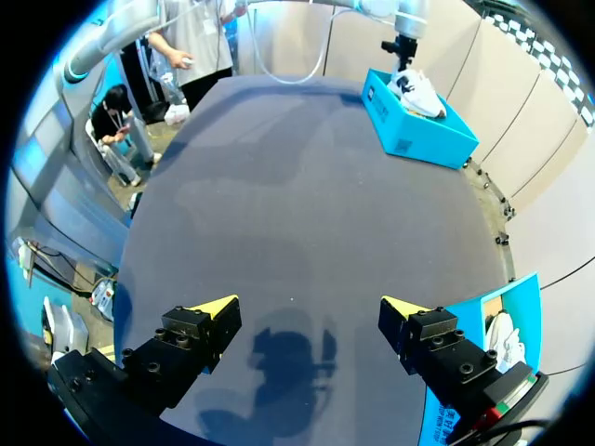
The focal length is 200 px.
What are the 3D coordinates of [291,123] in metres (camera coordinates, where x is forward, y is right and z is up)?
(0.508, -0.056, 0.306)

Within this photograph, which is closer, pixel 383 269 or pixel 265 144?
pixel 383 269

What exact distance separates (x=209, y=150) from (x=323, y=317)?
474 mm

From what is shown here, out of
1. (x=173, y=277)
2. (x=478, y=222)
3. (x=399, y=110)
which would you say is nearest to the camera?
(x=173, y=277)

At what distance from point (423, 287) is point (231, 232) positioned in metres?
0.38

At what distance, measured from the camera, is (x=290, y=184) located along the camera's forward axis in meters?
0.40

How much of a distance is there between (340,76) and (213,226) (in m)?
1.92

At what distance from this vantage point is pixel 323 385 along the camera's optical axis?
23.7 centimetres

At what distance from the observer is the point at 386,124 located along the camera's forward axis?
46.2 cm

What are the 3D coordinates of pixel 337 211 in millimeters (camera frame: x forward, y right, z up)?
(382, 53, 34)

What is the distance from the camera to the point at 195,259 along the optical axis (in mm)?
311

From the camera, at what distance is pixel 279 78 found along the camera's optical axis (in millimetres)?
687

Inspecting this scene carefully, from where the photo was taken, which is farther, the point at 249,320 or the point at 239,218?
the point at 239,218

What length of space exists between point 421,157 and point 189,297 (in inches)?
26.01

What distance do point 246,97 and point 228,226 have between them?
0.55 metres

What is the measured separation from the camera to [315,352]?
0.26 m

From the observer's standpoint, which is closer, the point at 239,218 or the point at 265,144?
the point at 239,218

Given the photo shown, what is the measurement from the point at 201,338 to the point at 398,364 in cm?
33.6

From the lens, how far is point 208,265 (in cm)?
30.9

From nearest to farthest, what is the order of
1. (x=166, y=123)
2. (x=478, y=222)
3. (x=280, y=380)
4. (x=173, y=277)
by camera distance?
1. (x=280, y=380)
2. (x=173, y=277)
3. (x=478, y=222)
4. (x=166, y=123)

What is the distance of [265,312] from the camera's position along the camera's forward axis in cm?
28.6

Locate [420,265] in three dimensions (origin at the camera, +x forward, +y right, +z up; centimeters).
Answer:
(34.4, 22.0, -7.4)

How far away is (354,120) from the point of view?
54.7 centimetres
